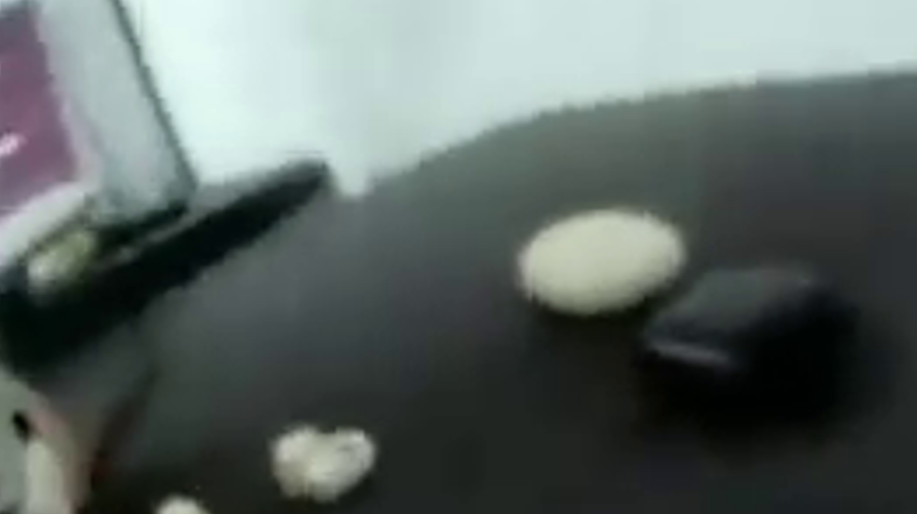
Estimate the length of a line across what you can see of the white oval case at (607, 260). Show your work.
Actual span ≈ 6.3 cm
Endpoints: (516, 276), (685, 248)
Apparent span = √((685 − 516)² + (276 − 248)²) = 171 px
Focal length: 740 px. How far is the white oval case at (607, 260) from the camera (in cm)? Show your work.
Depth = focal length × actual span ÷ apparent span = 740 × 6.3 ÷ 171 = 27.3 cm
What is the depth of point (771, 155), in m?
0.361
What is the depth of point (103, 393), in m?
0.431
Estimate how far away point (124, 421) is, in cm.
36.2
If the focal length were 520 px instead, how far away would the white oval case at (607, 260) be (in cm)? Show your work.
Depth = focal length × actual span ÷ apparent span = 520 × 6.3 ÷ 171 = 19.2 cm
